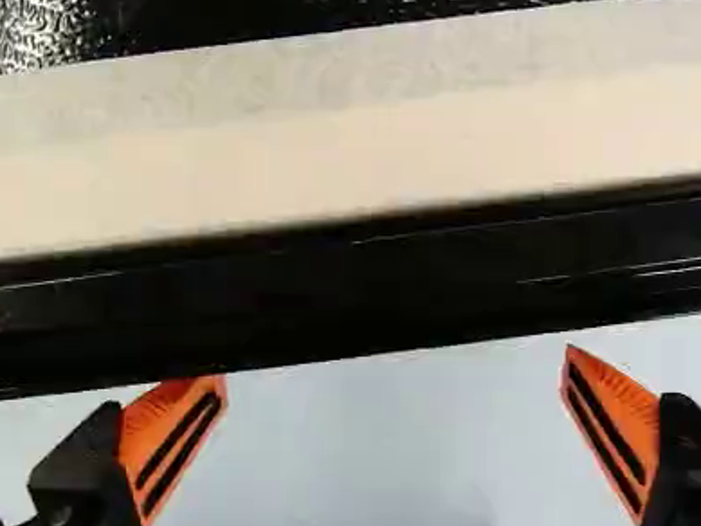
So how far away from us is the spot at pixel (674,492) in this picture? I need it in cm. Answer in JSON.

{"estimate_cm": 10.4}

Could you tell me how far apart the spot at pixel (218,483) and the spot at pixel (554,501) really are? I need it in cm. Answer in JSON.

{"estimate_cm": 70.4}

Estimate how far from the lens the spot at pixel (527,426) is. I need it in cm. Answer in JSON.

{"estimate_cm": 86.8}

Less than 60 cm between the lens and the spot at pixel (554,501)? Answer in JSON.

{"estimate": false}

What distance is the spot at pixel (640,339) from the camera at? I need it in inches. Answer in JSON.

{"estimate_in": 33.6}

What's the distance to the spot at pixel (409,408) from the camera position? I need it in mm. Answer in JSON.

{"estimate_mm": 899}

